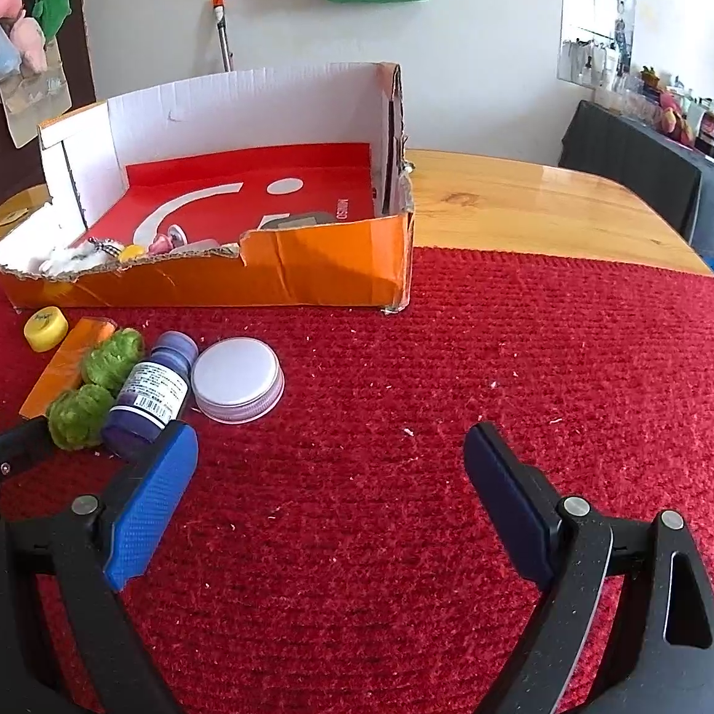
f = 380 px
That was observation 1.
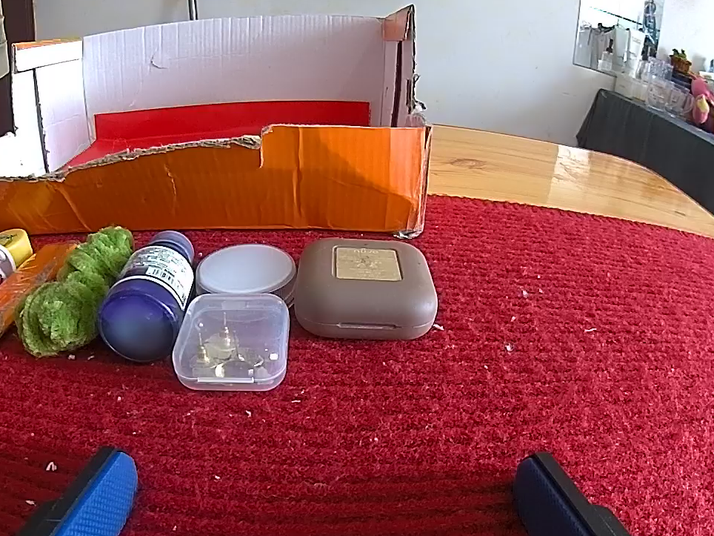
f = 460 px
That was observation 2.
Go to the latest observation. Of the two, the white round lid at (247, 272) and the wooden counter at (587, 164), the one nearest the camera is the white round lid.
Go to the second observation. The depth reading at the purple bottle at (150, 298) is 5in.
